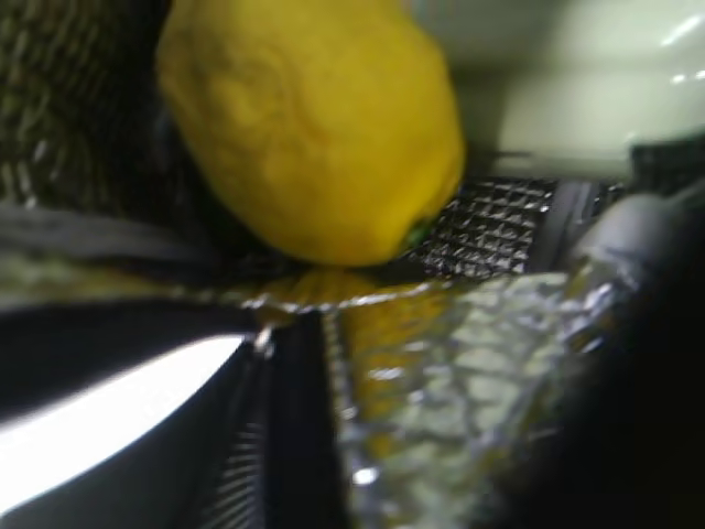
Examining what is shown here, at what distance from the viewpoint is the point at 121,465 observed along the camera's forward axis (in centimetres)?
6.8

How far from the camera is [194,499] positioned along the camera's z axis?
63 millimetres

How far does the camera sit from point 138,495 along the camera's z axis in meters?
0.061

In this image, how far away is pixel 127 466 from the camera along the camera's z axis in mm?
68
